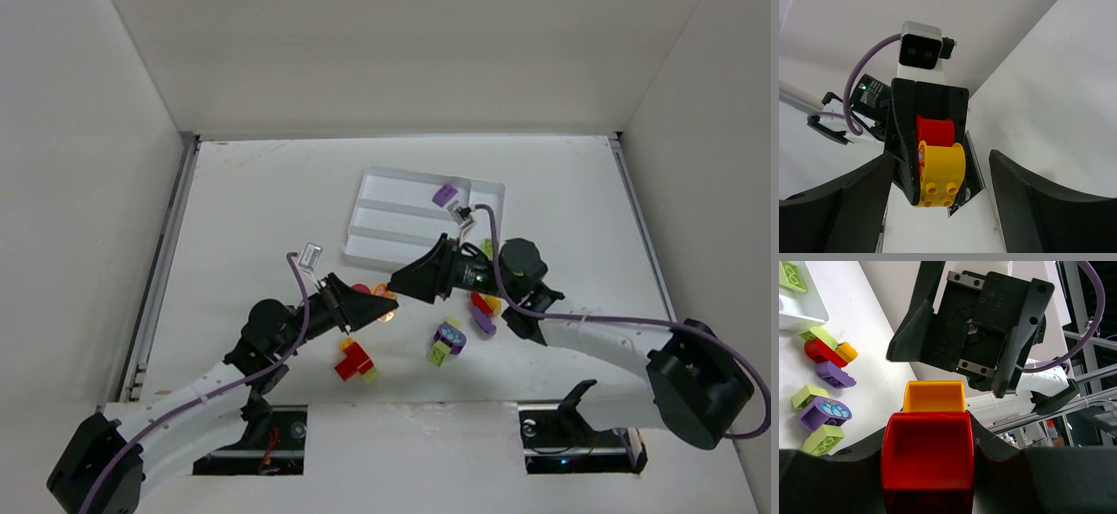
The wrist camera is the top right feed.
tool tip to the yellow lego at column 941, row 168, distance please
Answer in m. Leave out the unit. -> 0.012
